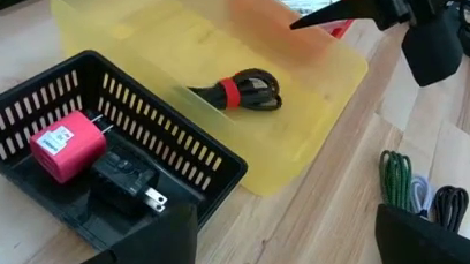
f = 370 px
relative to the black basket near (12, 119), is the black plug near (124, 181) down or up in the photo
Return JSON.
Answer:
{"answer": "down"}
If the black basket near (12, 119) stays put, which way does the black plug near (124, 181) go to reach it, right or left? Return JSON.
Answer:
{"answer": "left"}
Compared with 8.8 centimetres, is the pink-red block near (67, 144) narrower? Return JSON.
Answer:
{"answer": true}
